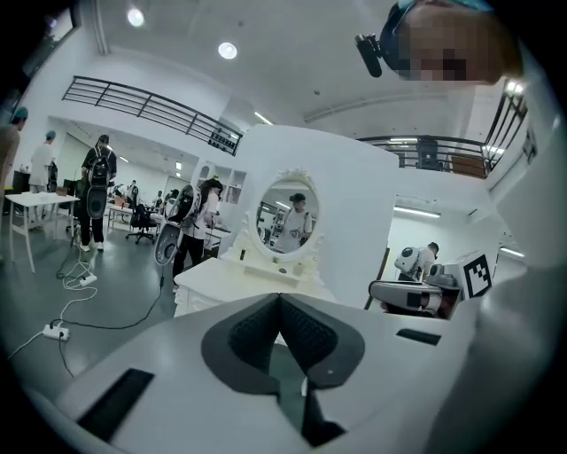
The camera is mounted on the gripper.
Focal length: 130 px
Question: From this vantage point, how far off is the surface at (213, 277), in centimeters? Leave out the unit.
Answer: 70.6

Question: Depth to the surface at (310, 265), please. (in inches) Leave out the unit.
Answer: 37.9

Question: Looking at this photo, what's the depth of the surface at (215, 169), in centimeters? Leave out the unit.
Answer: 231.3

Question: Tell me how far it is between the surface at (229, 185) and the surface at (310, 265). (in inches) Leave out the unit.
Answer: 80.7

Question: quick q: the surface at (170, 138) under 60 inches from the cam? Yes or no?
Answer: No

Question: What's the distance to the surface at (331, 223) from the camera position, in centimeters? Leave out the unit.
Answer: 120.3

